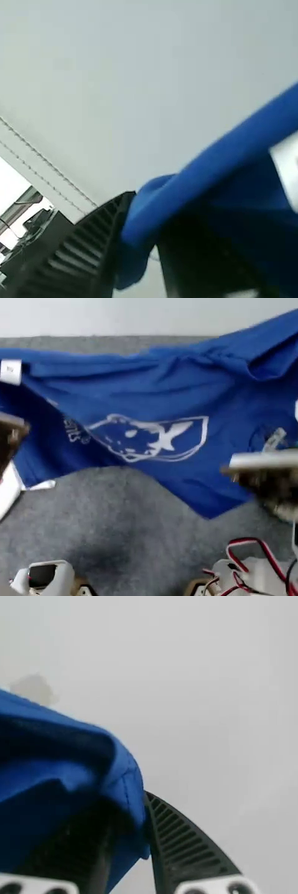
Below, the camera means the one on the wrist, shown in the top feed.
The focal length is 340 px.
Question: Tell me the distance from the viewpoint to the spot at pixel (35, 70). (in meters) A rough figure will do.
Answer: 0.73 m, roughly.

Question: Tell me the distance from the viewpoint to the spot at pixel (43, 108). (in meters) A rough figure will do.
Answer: 0.75 m, roughly.

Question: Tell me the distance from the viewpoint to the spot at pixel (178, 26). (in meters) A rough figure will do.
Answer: 0.60 m, roughly.

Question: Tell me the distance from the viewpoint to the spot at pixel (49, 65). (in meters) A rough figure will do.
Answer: 0.71 m, roughly.

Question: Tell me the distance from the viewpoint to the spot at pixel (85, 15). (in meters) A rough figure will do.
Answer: 0.65 m, roughly.

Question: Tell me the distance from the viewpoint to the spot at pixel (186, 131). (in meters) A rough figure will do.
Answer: 0.66 m, roughly.

